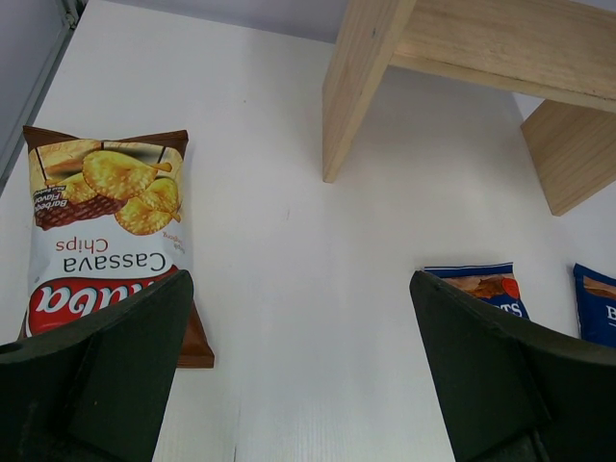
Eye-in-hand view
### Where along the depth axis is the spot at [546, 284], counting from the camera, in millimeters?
About 534mm.

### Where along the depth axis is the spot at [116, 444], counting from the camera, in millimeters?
About 90mm.

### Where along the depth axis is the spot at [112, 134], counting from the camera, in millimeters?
About 497mm.

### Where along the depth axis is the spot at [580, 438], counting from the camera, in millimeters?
About 63mm.

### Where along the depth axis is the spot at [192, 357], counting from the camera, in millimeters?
About 358mm.

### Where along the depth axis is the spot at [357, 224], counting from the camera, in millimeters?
About 513mm.

